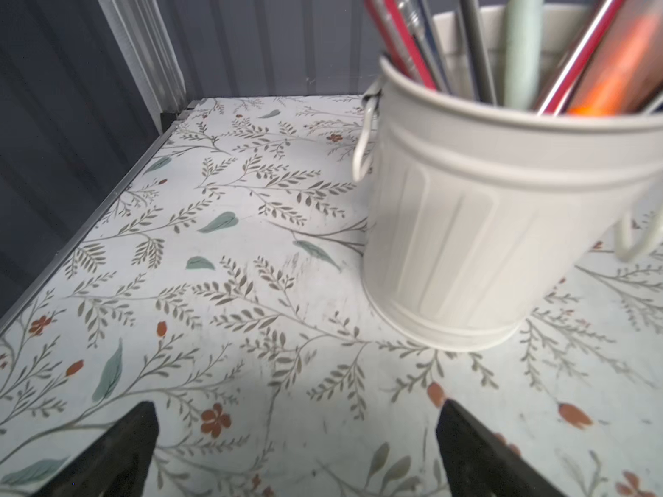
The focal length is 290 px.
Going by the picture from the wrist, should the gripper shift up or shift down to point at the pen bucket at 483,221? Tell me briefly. Direction: up.
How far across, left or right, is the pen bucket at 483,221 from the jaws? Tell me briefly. Roughly 2.3 inches right.
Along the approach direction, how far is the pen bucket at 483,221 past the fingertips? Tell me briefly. About 0.9 inches.
